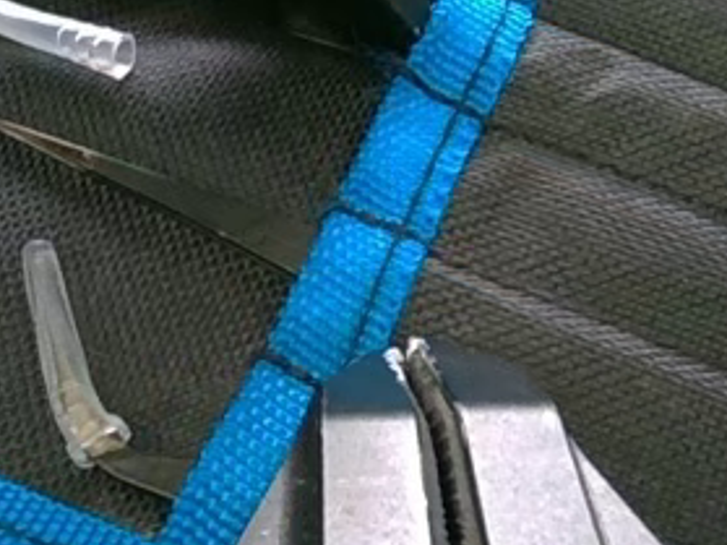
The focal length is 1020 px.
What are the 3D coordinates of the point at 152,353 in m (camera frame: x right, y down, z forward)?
(-0.023, 0.009, 0.110)

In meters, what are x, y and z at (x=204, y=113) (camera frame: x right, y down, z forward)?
(-0.019, -0.019, 0.123)

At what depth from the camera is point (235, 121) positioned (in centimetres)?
12.4

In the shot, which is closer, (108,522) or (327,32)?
(108,522)

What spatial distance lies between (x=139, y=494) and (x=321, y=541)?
0.140ft

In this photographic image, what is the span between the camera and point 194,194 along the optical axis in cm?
11.9

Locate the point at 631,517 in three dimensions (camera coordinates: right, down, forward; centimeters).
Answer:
(1.8, 1.6, 6.9)

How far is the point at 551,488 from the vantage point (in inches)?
2.73

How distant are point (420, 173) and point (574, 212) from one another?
19 mm

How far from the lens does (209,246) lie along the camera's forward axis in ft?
0.381

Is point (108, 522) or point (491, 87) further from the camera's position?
point (491, 87)

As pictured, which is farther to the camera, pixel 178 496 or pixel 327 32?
pixel 327 32

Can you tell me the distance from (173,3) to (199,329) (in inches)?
1.70

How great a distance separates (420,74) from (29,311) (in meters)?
0.055

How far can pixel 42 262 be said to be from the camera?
0.110 meters

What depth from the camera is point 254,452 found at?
0.108m

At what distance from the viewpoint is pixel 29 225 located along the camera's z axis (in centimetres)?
11.2

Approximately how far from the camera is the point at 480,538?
0.066 meters

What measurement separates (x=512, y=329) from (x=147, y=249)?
0.138 ft

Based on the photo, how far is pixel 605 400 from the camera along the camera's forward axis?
0.112 meters
